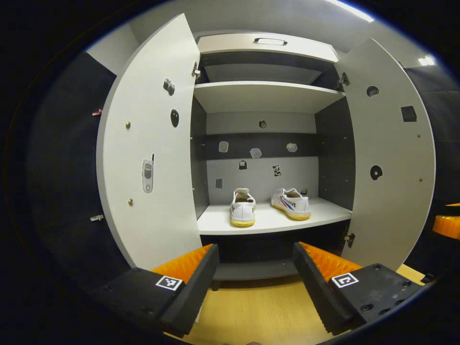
the depth at the shoe @ <239, 218>? No need to be exact. Don't use digits.
Answer:
fifteen inches
Does a 3 inches opening suffice to grasp the shoe @ <239, 218> across its width? (Y/N)
Answer:
Y
